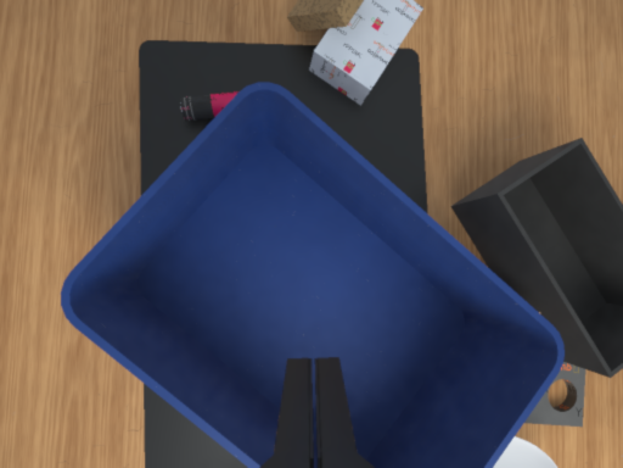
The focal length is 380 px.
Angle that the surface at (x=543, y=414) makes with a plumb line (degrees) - 90°
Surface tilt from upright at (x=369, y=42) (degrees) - 90°
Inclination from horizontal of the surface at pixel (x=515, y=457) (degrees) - 63°
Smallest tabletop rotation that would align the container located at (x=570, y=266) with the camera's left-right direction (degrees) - 58°
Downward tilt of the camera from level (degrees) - 82°
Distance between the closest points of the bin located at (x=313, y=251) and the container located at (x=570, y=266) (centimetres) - 4.7 cm
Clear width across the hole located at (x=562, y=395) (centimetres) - 3.3 cm
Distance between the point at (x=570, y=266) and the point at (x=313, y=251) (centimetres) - 27.9 cm
